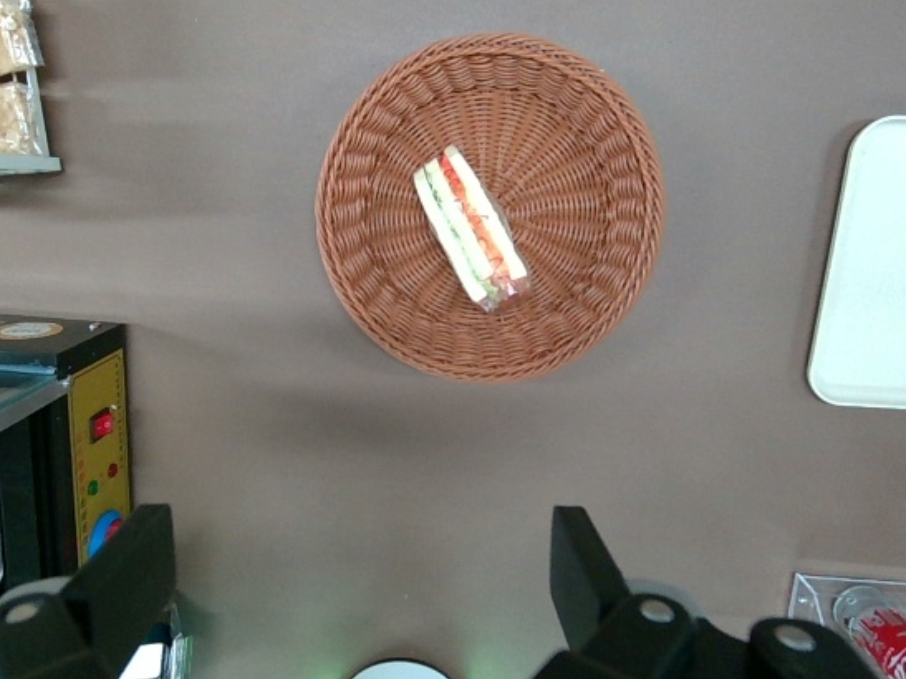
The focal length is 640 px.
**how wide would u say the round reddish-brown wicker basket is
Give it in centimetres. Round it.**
29

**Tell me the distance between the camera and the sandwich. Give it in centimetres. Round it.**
51

